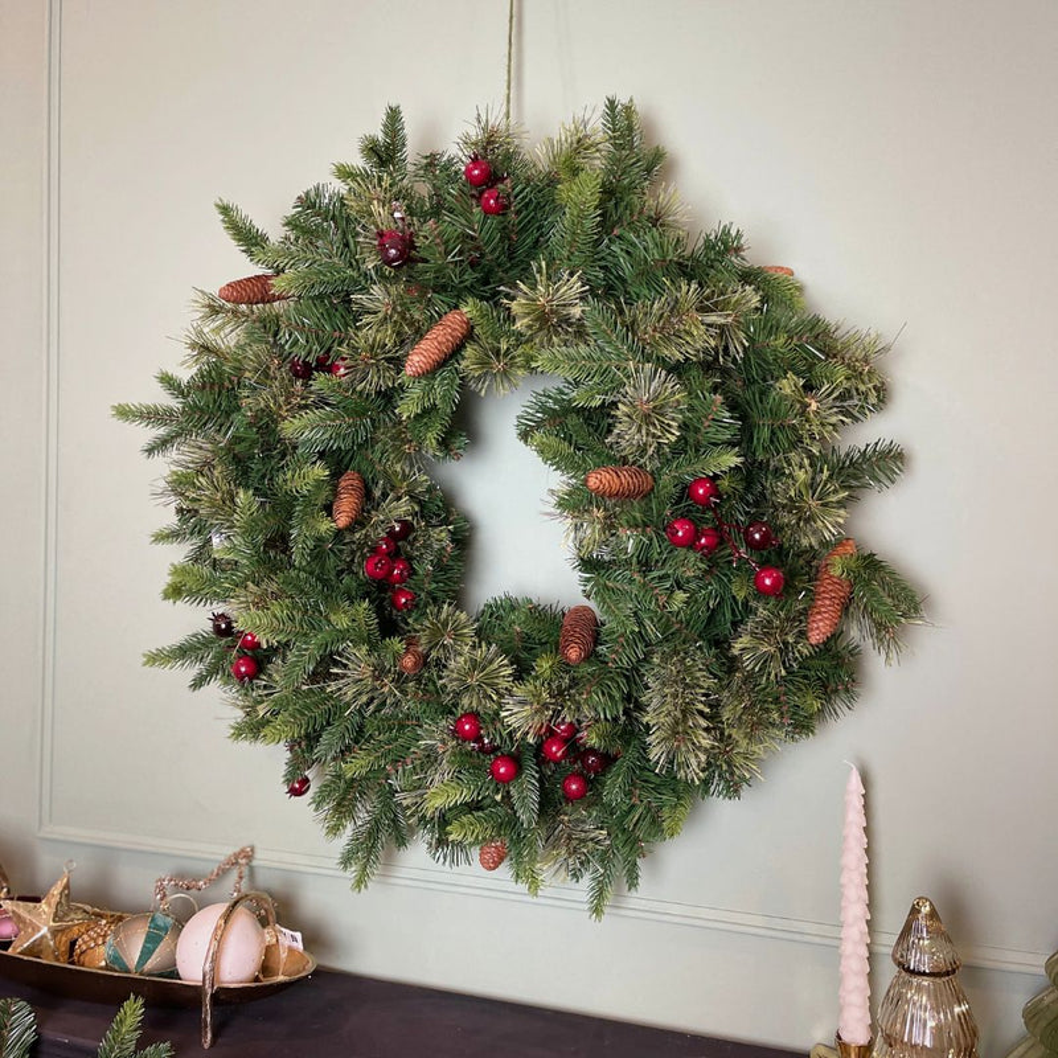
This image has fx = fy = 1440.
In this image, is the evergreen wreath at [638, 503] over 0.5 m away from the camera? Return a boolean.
true
